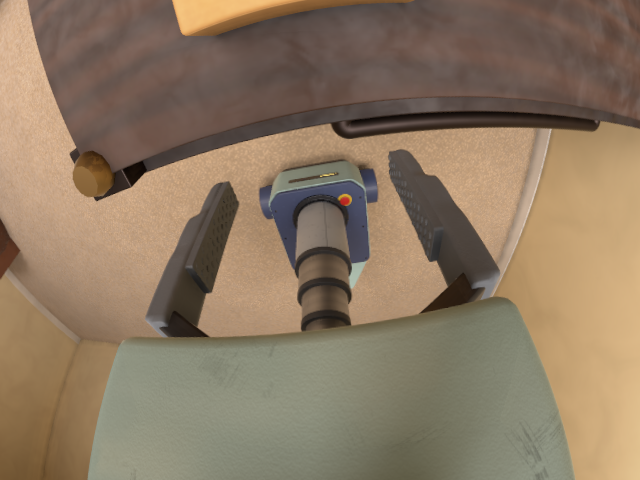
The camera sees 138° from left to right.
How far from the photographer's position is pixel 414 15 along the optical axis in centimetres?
12.9

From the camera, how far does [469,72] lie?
0.503ft

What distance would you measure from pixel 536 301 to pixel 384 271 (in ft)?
3.059

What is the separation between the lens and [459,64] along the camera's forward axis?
0.150 m

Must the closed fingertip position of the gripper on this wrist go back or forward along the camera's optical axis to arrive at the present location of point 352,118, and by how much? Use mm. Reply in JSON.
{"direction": "forward", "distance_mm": 90}

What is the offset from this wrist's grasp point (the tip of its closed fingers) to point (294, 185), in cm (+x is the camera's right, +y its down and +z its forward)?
(-8.1, -15.2, 74.9)

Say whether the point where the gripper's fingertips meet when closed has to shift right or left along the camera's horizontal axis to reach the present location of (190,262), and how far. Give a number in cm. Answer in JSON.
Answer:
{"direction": "left", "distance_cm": 4.1}

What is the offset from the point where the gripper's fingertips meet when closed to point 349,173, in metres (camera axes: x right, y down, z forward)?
(0.105, -0.193, 0.747)

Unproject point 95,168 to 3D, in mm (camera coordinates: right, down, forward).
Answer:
(-208, -66, 178)

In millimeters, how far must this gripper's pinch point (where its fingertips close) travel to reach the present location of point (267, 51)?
103

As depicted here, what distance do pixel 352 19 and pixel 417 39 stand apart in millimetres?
48

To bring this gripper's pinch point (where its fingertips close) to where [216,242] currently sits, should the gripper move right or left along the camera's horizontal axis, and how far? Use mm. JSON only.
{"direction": "left", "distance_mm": 38}

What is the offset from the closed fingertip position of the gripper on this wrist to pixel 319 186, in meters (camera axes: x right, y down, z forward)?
(0.004, -0.143, 0.723)

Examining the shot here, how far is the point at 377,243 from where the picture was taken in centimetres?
135.7

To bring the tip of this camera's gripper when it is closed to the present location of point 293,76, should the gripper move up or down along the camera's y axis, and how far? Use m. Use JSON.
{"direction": "up", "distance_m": 0.083}

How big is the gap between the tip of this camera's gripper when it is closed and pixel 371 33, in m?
0.116

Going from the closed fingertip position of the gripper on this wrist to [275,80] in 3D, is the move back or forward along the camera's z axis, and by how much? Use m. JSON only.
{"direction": "forward", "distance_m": 0.031}

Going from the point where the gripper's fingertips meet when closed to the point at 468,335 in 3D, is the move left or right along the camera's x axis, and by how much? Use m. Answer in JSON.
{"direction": "right", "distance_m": 0.029}

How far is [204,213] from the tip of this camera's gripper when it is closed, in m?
0.054

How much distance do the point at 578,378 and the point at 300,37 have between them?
1.550 meters
